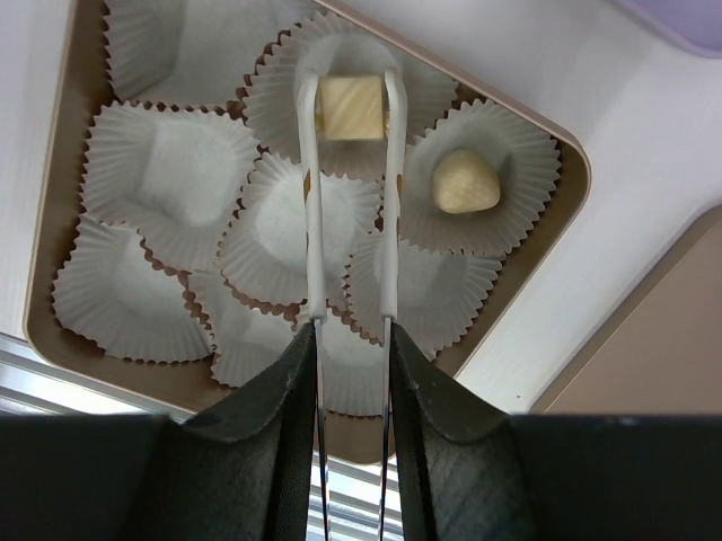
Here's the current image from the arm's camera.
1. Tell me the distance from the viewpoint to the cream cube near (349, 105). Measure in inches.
6.5 inches.
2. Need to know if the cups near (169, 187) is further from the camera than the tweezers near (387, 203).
Yep.
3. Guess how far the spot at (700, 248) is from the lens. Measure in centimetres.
22.8 centimetres.
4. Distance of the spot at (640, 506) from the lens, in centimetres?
3.0 centimetres.
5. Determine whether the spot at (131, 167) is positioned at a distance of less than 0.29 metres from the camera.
Yep.
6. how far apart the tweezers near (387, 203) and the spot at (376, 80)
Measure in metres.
0.049 metres.
